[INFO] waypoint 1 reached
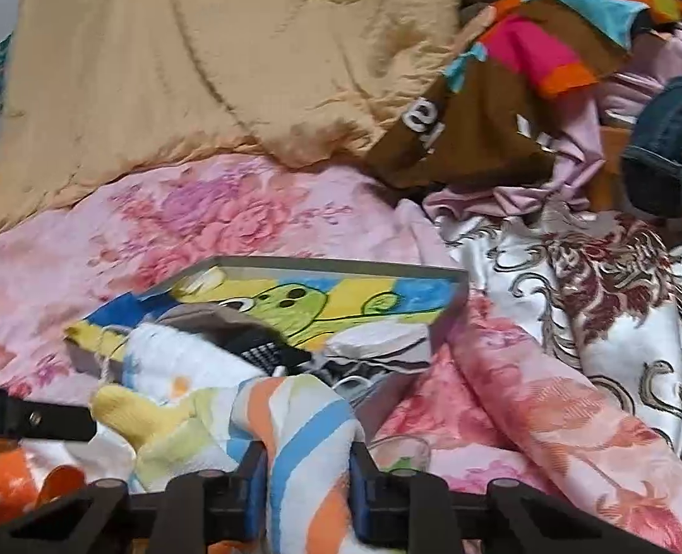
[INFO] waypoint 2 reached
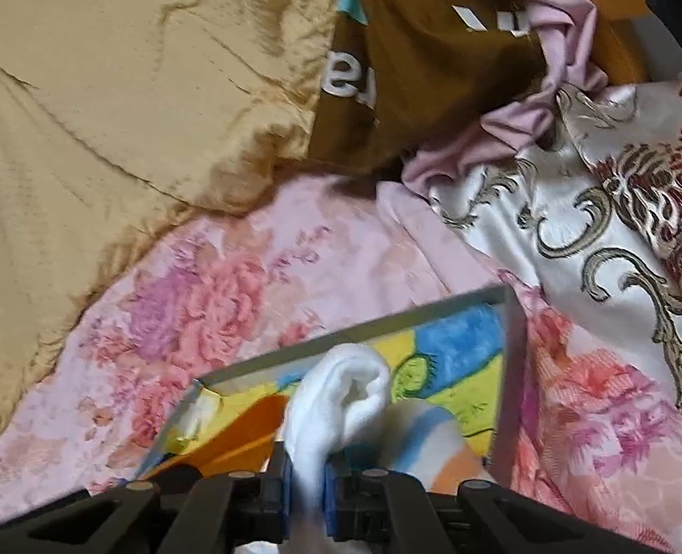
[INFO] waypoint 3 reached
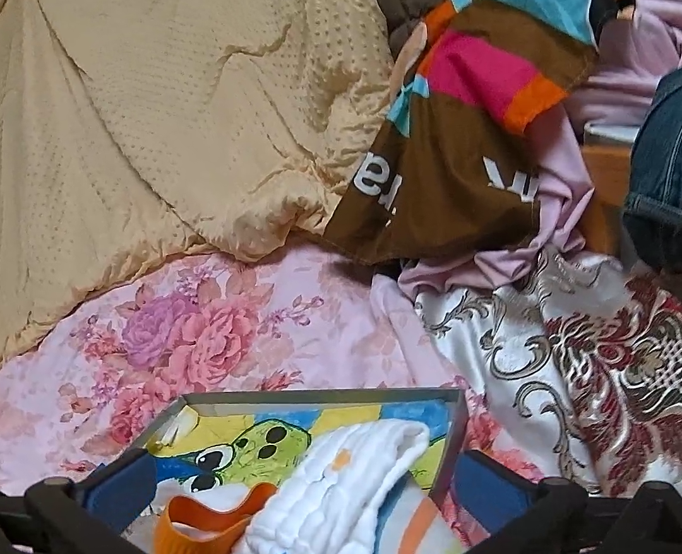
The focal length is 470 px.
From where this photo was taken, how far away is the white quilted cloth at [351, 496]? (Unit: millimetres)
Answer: About 219 millimetres
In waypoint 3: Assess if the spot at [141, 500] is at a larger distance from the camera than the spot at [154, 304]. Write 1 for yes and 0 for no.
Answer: 0
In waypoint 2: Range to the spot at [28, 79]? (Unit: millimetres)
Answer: About 793 millimetres
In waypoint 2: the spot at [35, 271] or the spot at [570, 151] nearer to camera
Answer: The spot at [570, 151]
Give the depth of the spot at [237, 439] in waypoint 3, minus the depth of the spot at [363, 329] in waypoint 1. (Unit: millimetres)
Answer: 136 millimetres
